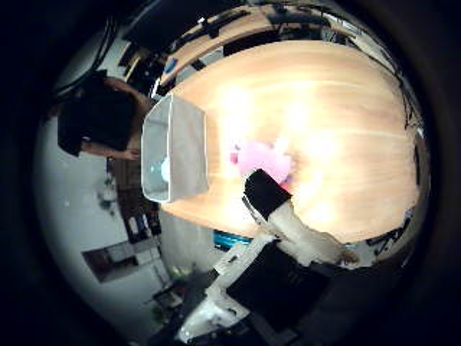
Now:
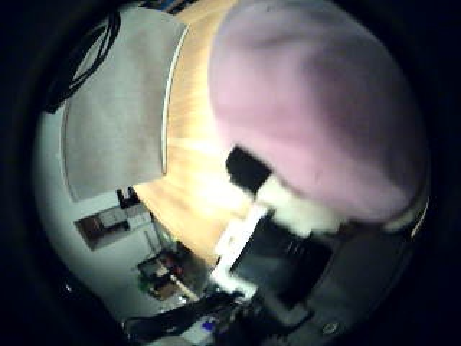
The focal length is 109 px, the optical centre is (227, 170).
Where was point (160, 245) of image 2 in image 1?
[171, 280]
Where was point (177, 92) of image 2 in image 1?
[212, 154]
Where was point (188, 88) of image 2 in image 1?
[217, 154]
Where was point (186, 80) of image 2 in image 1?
[215, 150]
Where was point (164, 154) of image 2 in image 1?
[208, 180]
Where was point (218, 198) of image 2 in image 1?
[234, 190]
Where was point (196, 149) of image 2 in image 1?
[224, 175]
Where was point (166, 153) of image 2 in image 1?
[208, 180]
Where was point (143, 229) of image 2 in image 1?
[152, 265]
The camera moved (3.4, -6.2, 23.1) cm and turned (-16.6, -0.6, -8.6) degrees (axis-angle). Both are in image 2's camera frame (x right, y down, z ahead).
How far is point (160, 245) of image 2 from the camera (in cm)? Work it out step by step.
In image 1: (171, 280)
Lens distortion: too large to triangulate
Depth by eye ≈ 267.5 cm
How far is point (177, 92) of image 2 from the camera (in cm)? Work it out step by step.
In image 1: (212, 154)
Lens distortion: too large to triangulate
Depth by eye ≈ 12.3 cm
